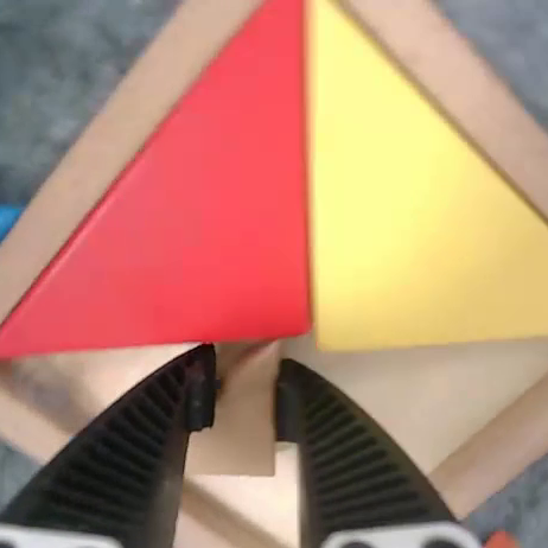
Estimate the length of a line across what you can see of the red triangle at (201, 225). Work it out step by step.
True size: about 4.9 cm
Edges: (128, 166), (307, 310)
Apparent size = sqrt((307 - 128)^2 + (310 - 166)^2) = 230 px
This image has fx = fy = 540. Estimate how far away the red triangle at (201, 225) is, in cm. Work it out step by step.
Distance from the camera = focal length * true size / apparent size = 540 * 4.9 / 230 = 11.5 cm
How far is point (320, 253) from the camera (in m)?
0.113
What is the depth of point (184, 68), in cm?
10.3
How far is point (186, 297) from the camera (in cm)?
11.7
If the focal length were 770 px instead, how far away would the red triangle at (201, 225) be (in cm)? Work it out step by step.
Distance from the camera = focal length * true size / apparent size = 770 * 4.9 / 230 = 16.4 cm
